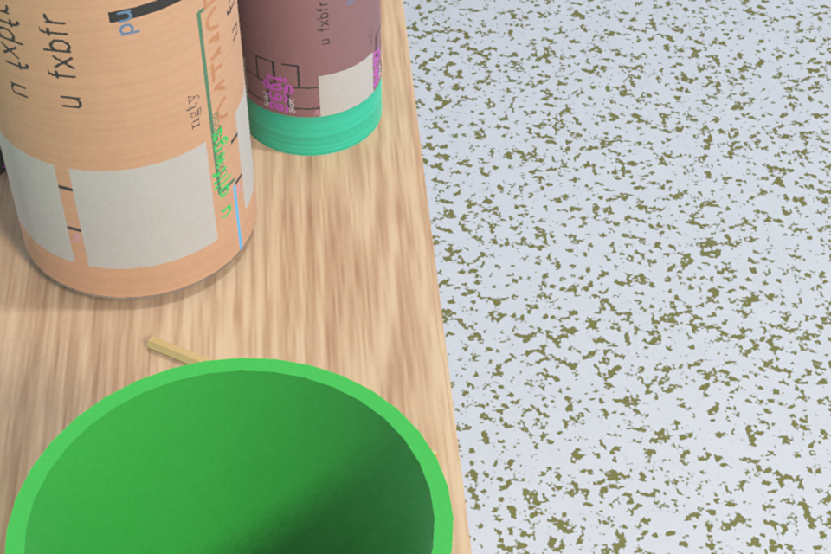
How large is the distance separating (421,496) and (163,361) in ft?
0.549

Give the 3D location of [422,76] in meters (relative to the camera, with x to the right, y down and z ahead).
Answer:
(0.009, -0.245, 1.898)

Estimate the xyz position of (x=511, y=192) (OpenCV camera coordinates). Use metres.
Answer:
(0.108, -0.095, 1.749)

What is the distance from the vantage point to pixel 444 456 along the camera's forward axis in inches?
15.18

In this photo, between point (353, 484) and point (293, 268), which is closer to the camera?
point (353, 484)

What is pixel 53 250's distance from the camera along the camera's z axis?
1.354 feet

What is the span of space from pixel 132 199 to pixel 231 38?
48 millimetres

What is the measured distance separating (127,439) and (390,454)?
4.6cm

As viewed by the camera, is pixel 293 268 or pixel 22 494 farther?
pixel 293 268

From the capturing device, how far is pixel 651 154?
1795 mm

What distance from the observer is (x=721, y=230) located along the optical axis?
1.705m

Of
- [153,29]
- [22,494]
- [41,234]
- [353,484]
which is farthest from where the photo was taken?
[41,234]

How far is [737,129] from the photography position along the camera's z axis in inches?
71.94

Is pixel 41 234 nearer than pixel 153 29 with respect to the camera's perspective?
No

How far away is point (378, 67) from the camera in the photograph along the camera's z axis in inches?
18.23

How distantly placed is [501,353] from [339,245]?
1.146m

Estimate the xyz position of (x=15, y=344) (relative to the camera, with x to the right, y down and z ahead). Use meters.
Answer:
(-0.107, 0.018, 0.412)

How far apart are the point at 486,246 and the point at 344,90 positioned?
48.78 inches

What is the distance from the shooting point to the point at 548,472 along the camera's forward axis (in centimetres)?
147.0

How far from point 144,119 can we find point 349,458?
136mm

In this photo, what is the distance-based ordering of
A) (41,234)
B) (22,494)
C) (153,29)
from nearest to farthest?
(22,494) → (153,29) → (41,234)

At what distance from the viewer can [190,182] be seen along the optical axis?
1.304 feet

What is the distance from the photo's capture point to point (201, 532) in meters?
0.291
